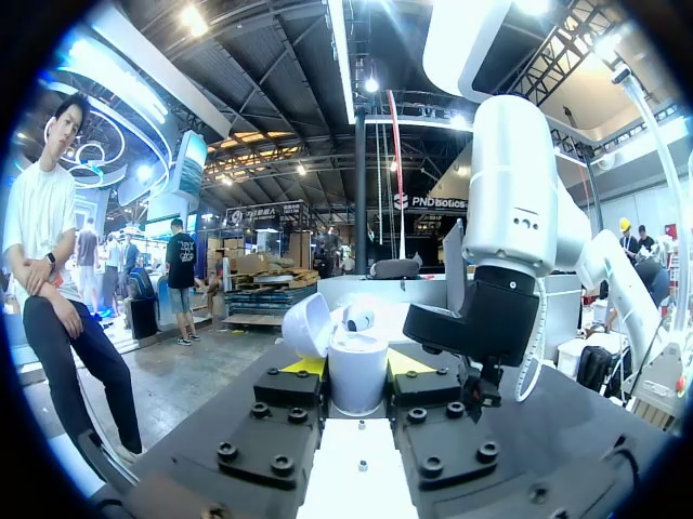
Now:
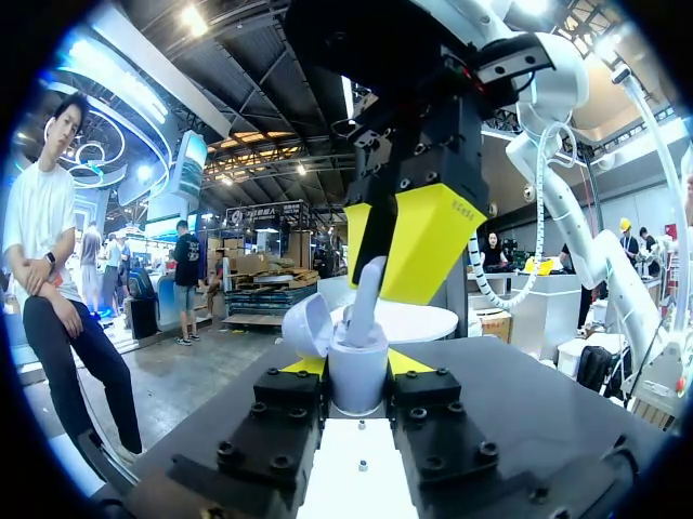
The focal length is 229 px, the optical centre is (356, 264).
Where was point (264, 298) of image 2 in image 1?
[264, 299]
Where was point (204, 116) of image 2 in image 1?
[204, 116]
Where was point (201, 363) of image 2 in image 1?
[201, 363]
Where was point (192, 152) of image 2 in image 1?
[192, 153]
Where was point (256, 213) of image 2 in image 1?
[256, 213]
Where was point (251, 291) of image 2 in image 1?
[251, 291]
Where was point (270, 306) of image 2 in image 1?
[270, 306]
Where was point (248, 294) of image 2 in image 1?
[248, 294]
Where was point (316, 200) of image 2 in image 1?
[316, 200]
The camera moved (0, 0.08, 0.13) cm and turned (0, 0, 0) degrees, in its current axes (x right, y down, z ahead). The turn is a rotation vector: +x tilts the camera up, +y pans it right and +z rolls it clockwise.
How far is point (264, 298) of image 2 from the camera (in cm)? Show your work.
Match in image 1: (264, 299)
Lens distortion: small
With the camera's turn undone = (264, 299) rotated by (0, 0, 0) degrees = (264, 299)
Disparity in y = 299 − 298 = 1 px, too small to triangulate
Estimated depth ≈ 292.2 cm
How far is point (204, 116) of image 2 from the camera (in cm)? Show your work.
Match in image 1: (204, 116)
Lens distortion: too large to triangulate
Estimated depth ≈ 236.1 cm
